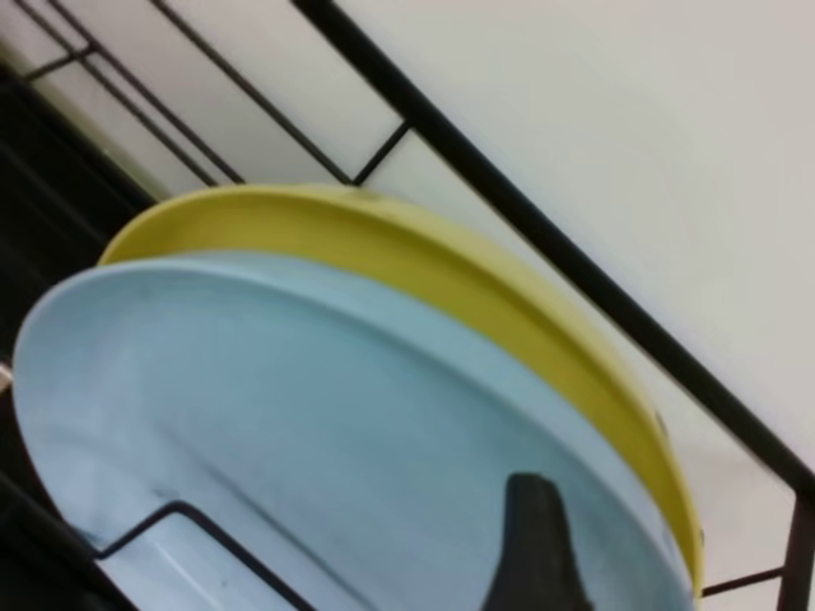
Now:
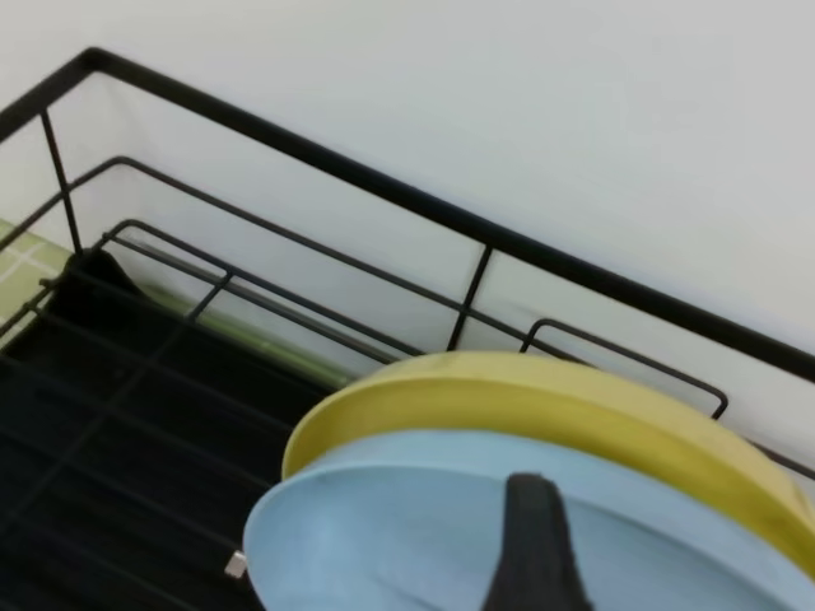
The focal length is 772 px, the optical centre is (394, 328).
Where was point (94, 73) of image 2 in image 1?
out of view
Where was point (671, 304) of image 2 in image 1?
[568, 252]
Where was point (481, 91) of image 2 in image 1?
out of view
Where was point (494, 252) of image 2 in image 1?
[410, 131]
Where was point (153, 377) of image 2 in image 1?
out of view
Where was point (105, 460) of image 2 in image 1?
out of view
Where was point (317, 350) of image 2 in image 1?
[166, 177]
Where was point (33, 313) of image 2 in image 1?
out of view
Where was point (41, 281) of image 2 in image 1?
out of view
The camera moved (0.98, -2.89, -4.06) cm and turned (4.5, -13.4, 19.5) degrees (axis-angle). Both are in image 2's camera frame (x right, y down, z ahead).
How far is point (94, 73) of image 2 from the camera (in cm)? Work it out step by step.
Same point in image 1: out of view, so can't triangulate
Estimated depth: about 35.9 cm
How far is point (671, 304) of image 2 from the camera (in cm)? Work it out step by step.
Same point in image 1: (568, 252)
Lens distortion: small
Corrected for the turn = (568, 252) rotated by (-4.5, 13.4, -19.5) degrees = (737, 219)
Parallax in y = 219 - 304 = -85 px
Pixels from centre = 219 - 328 = -109 px
Depth = (focal length * move down - pixels from centre * move ahead) / parallax = (772 * (-2.89) - (-109) * (-4.06)) / (-85) = (-2231.08 - 442.54) / (-85) = -2673.62 / (-85) = 31.5 cm
